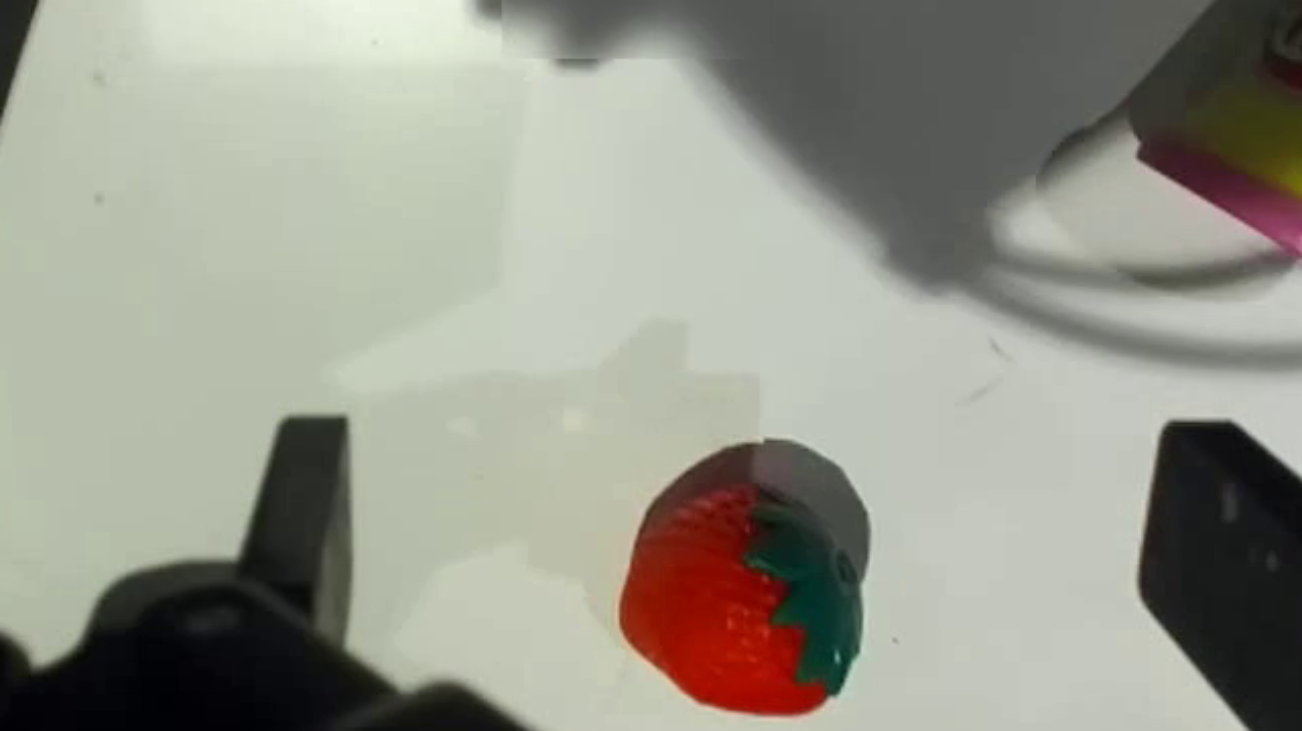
Operator: Could you estimate how far the strawberry is from the camera?
Robot: 11.3 inches.
Operator: how wide would u say the strawberry is
Robot: 1.8 inches.
